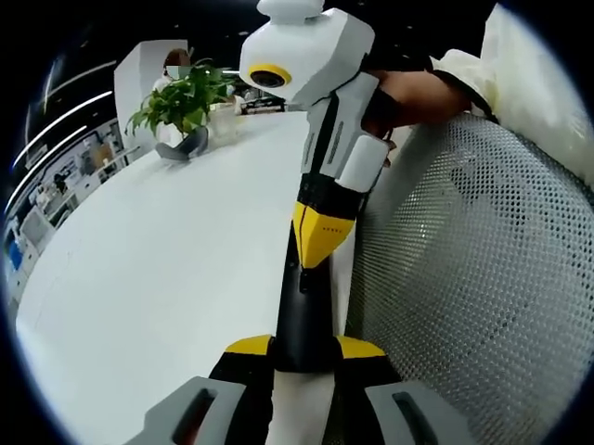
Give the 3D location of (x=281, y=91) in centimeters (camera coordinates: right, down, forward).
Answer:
(-1.8, -10.8, 11.3)

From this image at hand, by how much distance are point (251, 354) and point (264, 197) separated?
225mm

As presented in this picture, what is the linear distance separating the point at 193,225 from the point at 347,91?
9.13 inches

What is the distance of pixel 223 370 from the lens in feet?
0.216

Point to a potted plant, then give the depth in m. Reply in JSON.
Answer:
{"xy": [181, 97], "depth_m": 0.371}

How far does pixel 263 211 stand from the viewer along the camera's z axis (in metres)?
0.244

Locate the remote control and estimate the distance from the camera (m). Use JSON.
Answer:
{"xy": [303, 311], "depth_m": 0.125}

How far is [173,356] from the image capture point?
0.348 feet

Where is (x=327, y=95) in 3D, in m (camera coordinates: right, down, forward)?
(0.014, -0.098, 0.108)

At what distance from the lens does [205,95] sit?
1.336 ft

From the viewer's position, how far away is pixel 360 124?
8.7 cm

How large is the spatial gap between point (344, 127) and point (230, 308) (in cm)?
15.2

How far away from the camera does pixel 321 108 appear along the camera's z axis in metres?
0.120

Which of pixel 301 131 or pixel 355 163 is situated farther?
pixel 301 131

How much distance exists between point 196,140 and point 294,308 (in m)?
0.591

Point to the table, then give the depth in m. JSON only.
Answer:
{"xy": [158, 269], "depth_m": 0.172}

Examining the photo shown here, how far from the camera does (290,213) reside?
0.784 ft

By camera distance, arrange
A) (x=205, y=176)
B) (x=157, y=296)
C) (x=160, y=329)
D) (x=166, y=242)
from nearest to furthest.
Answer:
(x=160, y=329)
(x=157, y=296)
(x=166, y=242)
(x=205, y=176)

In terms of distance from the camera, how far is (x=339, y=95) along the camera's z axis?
0.095 meters

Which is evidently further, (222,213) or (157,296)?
(222,213)
